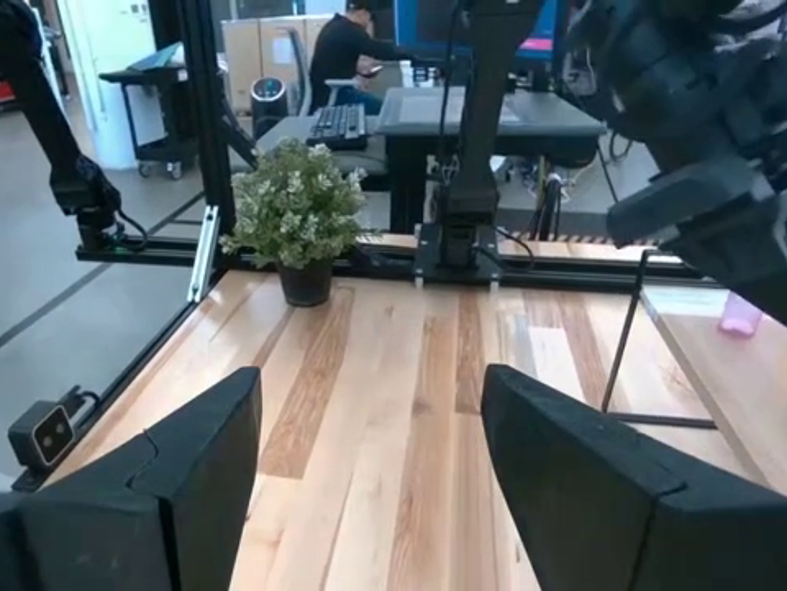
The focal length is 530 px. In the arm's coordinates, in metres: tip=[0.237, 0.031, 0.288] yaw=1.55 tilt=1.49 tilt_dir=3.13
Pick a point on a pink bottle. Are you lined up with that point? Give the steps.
Pink bottle: pixel (738, 322)
Spot straight below the gripper: below the image
Error right in the image: about 0.292 m
Error up in the image: about 0.258 m
Image right, in the arm's axes = (cos(yaw), sin(yaw)) = (cos(1.55), sin(1.55)) = (0.021, 1.000)
Image up, in the arm's axes = (-sin(yaw), cos(yaw)) = (-1.000, 0.021)
Move = error right * image right + error up * image up = 0.292 * (0.021, 1.000) + 0.258 * (-1.000, 0.021) = (-0.252, 0.297) m
New position = tip + move = (0.237, 0.031) + (-0.252, 0.297) = (-0.015, 0.328) m
Distance to move = sqrt((-0.252)^2 + 0.297^2) = 0.390 m
Lined up (within 0.02 m)? 0.390 >= 0.02, so no
